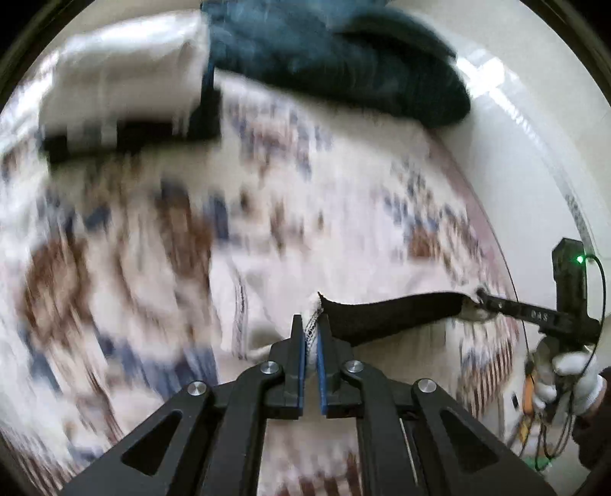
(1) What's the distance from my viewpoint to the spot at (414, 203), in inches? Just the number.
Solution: 16.2
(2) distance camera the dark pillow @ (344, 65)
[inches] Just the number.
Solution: 14.3
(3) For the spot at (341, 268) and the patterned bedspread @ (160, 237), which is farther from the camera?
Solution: spot at (341, 268)
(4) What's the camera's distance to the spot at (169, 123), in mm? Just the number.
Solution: 238
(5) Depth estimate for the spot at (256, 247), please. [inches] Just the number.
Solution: 10.3
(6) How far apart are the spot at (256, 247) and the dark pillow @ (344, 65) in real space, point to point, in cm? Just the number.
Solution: 42.3
